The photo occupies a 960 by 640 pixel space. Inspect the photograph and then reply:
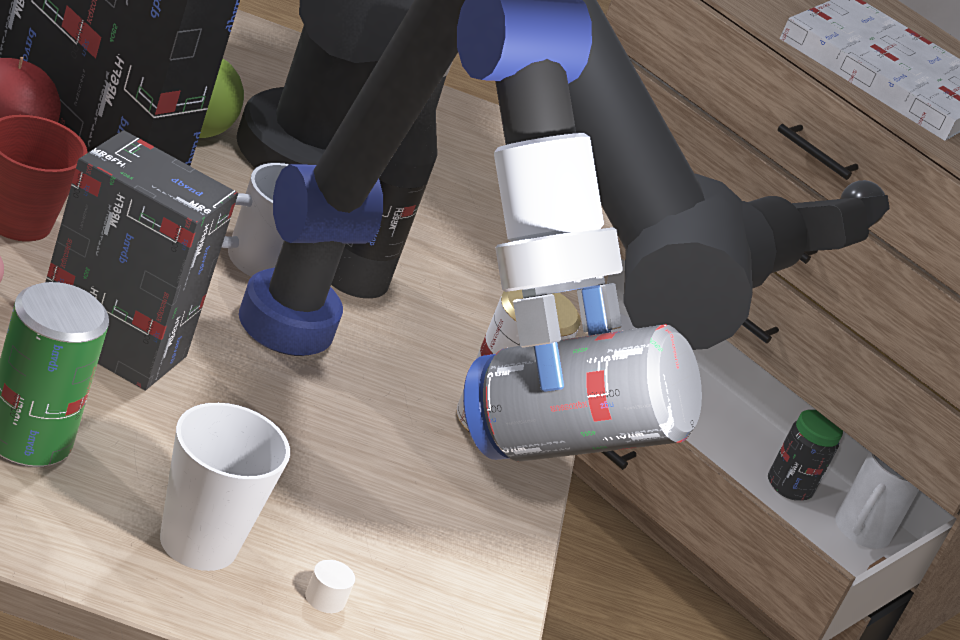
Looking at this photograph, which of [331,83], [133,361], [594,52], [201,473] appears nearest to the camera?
[201,473]

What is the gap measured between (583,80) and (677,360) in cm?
47.2

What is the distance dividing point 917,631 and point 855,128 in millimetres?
671

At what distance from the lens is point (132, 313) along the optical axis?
1.73m

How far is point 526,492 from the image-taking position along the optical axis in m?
1.81

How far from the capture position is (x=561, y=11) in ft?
4.89

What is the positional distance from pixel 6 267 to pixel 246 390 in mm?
218

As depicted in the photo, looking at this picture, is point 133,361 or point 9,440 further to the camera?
point 133,361

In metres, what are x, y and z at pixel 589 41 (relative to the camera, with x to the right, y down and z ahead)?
(0.071, -0.182, 1.499)

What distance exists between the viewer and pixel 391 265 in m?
1.95

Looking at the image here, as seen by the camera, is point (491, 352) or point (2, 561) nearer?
point (2, 561)

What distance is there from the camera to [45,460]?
5.373ft

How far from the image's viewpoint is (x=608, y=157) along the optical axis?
1.89 meters

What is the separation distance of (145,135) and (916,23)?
136.4 centimetres

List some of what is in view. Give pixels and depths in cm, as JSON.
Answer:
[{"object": "jar", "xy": [593, 399], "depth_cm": 146.6}, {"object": "cylinder", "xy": [330, 586], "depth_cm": 160.6}]

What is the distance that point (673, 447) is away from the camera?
2.71 meters

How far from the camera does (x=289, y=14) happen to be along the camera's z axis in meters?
3.79

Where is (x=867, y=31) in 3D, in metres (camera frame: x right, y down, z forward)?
(0.474, -0.353, 2.815)
